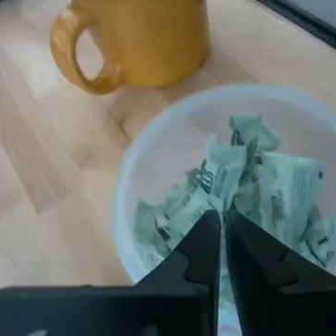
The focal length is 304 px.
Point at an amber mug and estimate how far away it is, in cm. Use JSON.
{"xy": [138, 39], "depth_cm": 21.7}
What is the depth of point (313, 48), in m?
0.259
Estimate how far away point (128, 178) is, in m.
0.128
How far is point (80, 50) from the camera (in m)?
0.297
